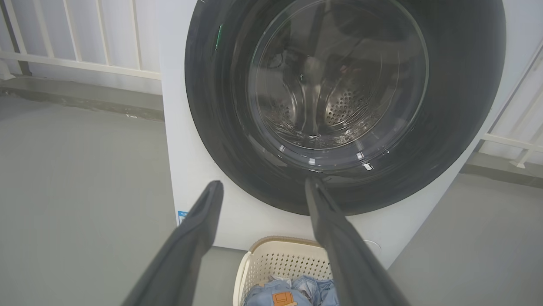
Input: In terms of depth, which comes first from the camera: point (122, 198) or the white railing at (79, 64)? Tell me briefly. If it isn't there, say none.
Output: The closer one is point (122, 198).
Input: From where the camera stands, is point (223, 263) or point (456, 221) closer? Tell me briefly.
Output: Point (223, 263) is closer to the camera.
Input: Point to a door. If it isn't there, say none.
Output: (344, 95)
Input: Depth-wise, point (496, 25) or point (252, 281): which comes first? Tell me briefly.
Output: The nearer one is point (496, 25).
